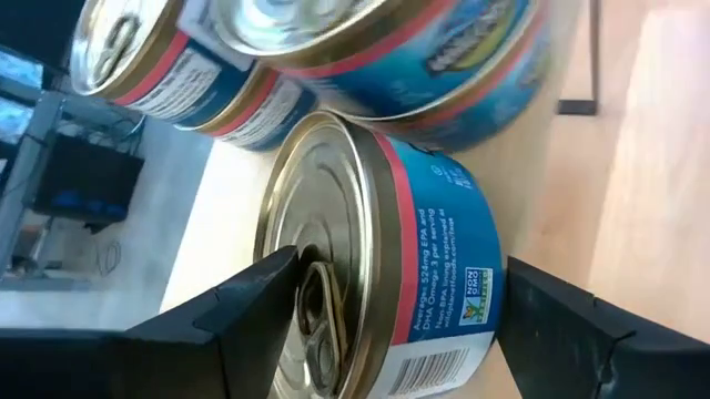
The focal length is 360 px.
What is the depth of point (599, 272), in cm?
22.0
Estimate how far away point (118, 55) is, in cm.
13.4
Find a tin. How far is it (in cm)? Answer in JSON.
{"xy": [141, 65], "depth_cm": 13.1}
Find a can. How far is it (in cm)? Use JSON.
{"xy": [375, 204], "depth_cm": 7.9}
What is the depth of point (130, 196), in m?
2.198
